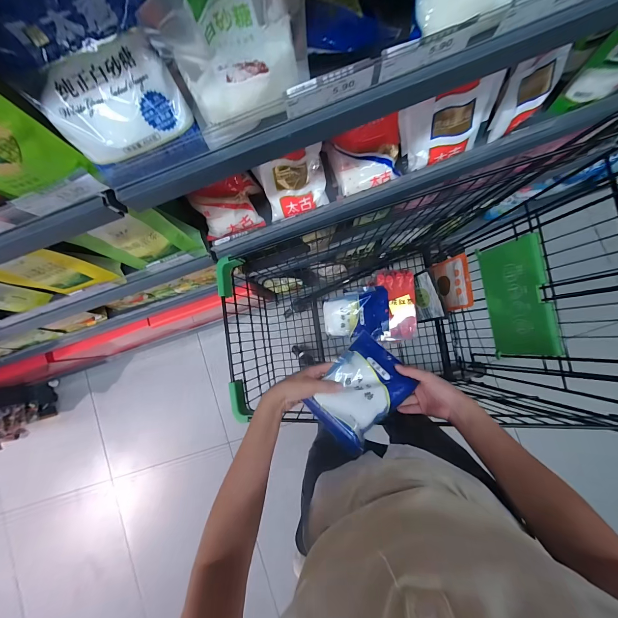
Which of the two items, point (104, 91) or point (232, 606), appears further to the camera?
point (232, 606)

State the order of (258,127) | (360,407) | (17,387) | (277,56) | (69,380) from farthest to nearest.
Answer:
1. (69,380)
2. (17,387)
3. (360,407)
4. (258,127)
5. (277,56)

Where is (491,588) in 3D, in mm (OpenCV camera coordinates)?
(115, 176, 187)

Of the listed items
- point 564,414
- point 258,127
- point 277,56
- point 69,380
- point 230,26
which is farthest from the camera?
point 69,380

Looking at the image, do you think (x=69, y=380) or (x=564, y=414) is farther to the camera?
(x=69, y=380)

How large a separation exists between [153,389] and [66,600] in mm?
990

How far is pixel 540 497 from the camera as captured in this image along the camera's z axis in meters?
0.350

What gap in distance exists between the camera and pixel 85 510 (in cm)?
136.6

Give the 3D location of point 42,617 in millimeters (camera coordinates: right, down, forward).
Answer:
(-1170, 1356, 1303)

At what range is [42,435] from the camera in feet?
4.381

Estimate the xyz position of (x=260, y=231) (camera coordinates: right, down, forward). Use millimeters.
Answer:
(-103, -164, 629)

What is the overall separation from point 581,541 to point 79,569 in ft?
6.325

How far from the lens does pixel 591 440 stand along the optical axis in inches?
49.43

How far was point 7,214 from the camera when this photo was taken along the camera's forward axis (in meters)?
0.351

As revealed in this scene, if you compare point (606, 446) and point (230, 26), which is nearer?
point (230, 26)

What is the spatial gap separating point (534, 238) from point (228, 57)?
640 mm

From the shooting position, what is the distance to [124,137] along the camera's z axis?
0.306 metres

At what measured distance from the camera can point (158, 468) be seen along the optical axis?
1257mm

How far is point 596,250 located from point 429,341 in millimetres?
449

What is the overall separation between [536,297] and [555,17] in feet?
1.519

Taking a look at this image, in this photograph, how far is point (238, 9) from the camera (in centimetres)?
24.6

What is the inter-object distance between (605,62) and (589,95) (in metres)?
0.058

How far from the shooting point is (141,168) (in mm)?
349
